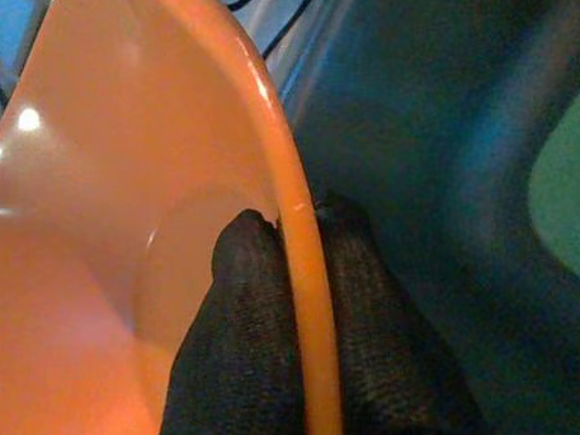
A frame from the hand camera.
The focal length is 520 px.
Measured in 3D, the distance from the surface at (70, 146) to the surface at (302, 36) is 27.3 centimeters.
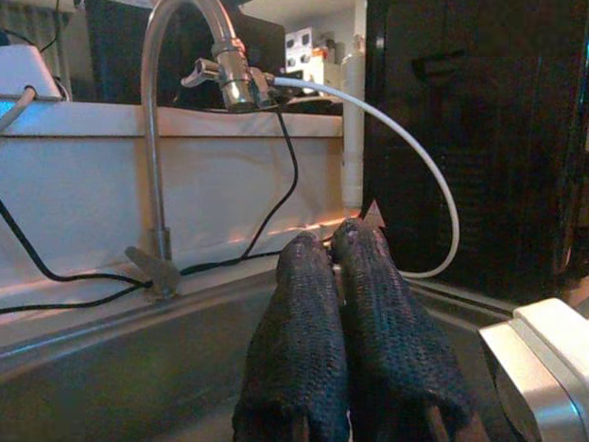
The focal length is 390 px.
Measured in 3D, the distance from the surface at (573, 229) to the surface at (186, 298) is 46.4 centimeters.
